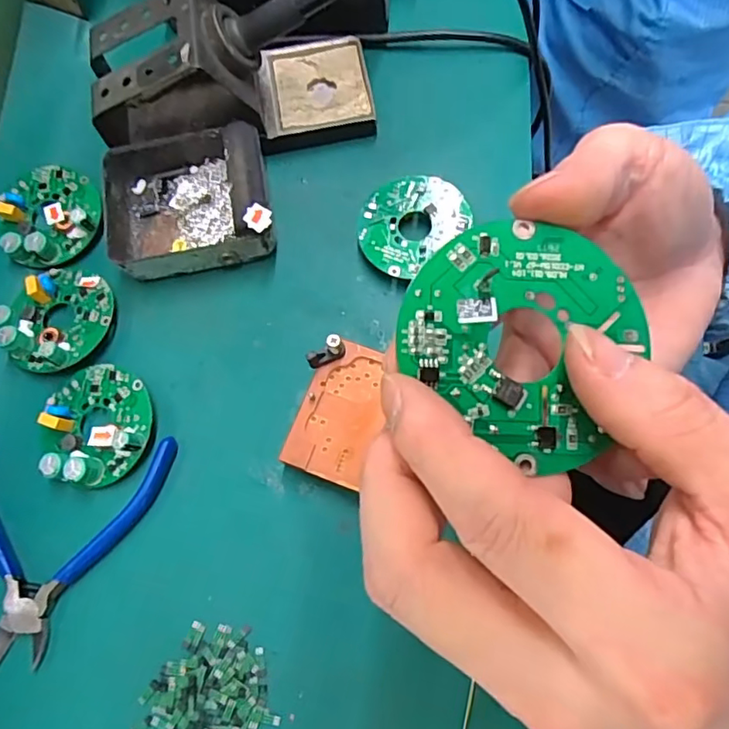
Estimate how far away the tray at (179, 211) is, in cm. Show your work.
Edges: (104, 218), (268, 188)
Real span ≈ 9.7 cm
Span in the image = sqrt((268 - 104)^2 + (218 - 188)^2) = 167 px
Focal length ≈ 560 px
Depth = focal length * real span / span in the image = 560 * 9.7 / 167 = 32.5 cm
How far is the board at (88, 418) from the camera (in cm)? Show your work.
Edges: (96, 364), (96, 489)
Real span ≈ 6.6 cm
Span in the image = 489 - 364 = 125 px
Depth = focal length * real span / span in the image = 560 * 6.6 / 125 = 29.6 cm
